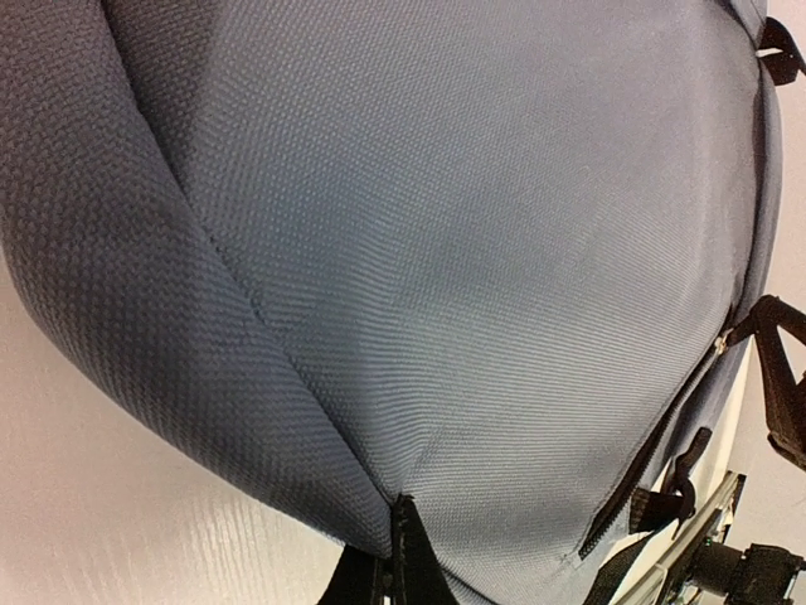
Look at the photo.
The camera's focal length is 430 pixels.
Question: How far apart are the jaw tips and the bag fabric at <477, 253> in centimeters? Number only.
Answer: 6.7

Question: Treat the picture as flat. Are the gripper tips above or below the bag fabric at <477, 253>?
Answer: below

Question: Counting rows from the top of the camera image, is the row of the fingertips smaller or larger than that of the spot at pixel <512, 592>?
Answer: smaller

